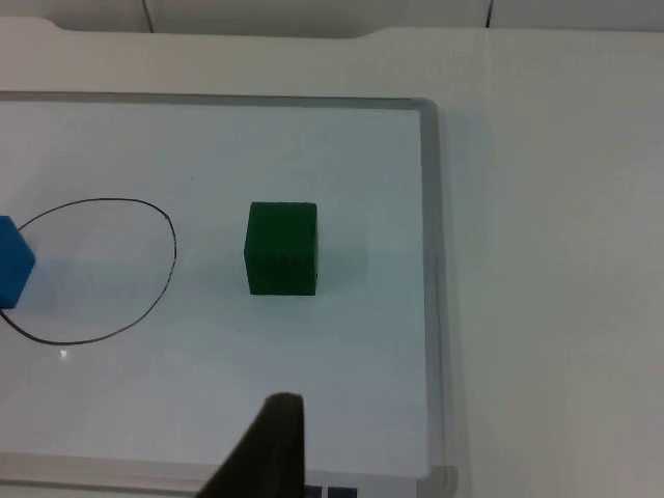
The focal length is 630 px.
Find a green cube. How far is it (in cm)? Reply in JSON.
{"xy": [281, 249], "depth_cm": 43.5}
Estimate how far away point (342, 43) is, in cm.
70.0
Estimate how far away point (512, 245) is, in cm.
50.1
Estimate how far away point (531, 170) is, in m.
0.556
